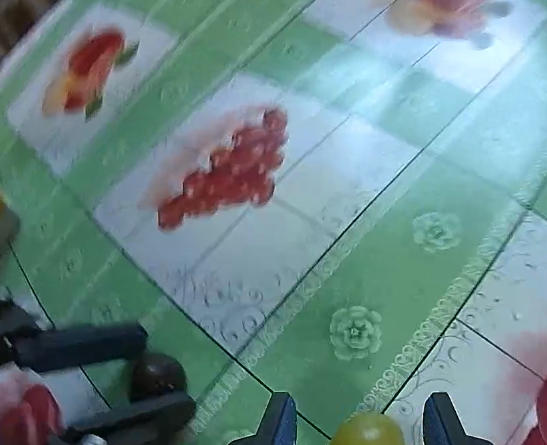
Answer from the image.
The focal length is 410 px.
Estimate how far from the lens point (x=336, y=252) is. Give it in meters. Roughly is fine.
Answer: Around 0.18 m
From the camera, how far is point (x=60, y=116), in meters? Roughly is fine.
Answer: Around 0.30 m
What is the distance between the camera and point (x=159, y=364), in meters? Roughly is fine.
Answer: Around 0.15 m
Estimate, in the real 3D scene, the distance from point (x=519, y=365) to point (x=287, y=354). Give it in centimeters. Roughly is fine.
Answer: Around 9 cm
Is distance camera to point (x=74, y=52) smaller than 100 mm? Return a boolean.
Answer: False
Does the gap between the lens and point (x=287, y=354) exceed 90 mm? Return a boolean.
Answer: True
